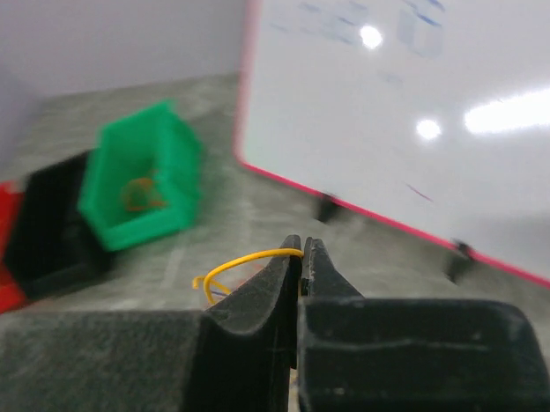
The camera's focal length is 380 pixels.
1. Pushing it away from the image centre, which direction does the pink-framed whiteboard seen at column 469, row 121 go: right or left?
Right
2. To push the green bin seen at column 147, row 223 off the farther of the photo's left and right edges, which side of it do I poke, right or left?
Left
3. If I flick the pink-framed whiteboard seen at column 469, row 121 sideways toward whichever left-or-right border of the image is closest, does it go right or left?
Right
